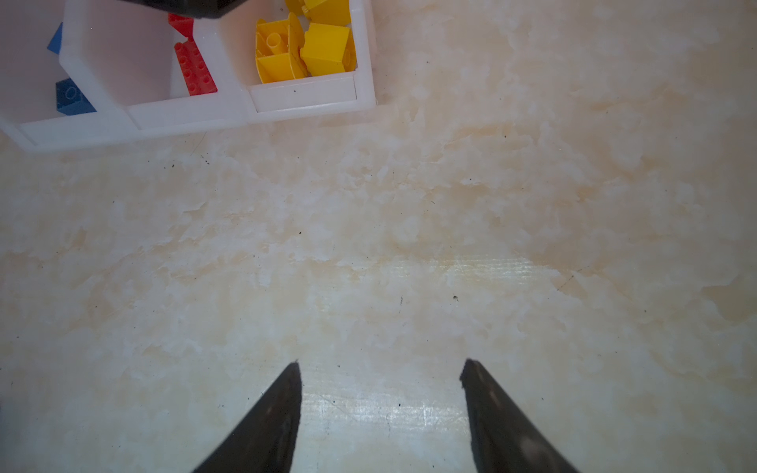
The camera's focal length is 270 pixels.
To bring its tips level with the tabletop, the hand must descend 13.6 cm.
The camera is 23.6 cm above the tabletop.
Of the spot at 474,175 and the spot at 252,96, the spot at 252,96 is higher.
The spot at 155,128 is 3.4 cm above the tabletop.
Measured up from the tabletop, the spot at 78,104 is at 2.5 cm.
